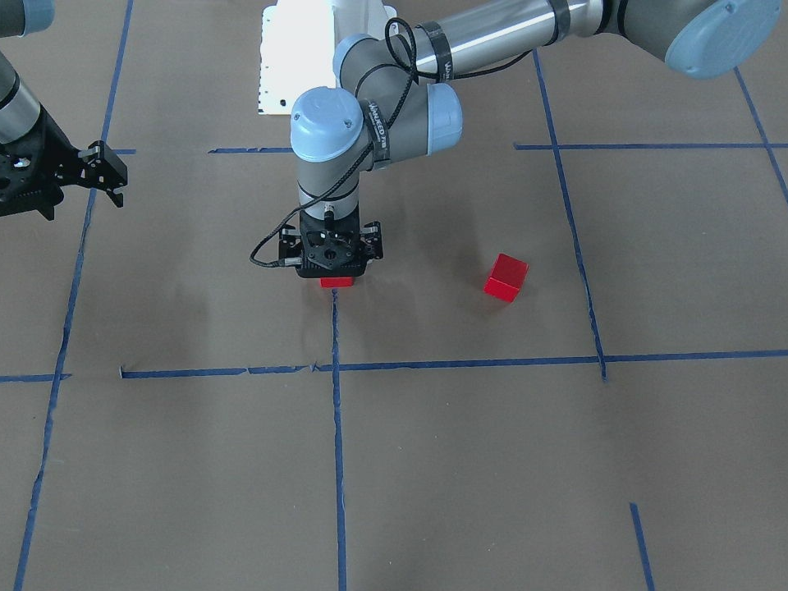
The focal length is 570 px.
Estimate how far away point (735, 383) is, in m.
0.852
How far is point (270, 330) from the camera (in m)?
0.855
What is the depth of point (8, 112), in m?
0.560
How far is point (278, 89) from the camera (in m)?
1.031
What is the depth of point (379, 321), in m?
0.870
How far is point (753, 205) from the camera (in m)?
0.983
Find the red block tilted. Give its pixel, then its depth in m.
(505, 281), 0.849 m
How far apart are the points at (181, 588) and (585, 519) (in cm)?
53.1
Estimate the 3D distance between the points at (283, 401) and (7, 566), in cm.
39.3
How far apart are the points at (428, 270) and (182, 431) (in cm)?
44.0
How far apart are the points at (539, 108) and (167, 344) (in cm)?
77.8
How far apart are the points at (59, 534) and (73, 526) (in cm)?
1.8
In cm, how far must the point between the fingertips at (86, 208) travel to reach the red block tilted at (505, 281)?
59.4
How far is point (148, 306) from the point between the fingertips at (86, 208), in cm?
17.3
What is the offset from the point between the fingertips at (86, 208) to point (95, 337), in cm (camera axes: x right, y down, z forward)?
-3.1, 17.7, 8.7
